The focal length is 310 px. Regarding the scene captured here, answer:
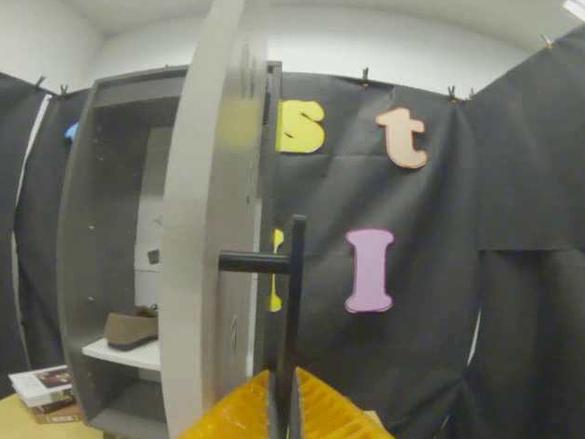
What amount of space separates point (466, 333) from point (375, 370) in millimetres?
384

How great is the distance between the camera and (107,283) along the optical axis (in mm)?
583

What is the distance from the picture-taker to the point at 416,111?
1.10m

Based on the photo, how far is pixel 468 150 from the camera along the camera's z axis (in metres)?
1.06

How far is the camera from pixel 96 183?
54.4 cm

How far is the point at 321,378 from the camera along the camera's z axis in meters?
0.92

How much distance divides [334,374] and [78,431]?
0.85 meters

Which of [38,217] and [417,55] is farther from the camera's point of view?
[417,55]

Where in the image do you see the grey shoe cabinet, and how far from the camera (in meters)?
(109,224), 0.601 meters

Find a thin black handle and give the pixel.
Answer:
[292, 288]

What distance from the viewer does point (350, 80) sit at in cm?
112.0

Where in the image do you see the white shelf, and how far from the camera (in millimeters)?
[133,358], 460 millimeters

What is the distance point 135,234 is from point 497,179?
1187 mm

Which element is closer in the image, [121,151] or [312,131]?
[121,151]

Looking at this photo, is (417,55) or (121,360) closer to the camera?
(121,360)

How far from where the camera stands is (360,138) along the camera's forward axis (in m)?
1.07

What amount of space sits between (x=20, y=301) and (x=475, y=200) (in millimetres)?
1849

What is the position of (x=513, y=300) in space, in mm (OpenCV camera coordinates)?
(739, 270, 789)

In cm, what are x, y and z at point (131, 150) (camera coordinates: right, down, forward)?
(-39.8, -21.5, 68.4)

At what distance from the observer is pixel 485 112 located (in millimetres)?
973
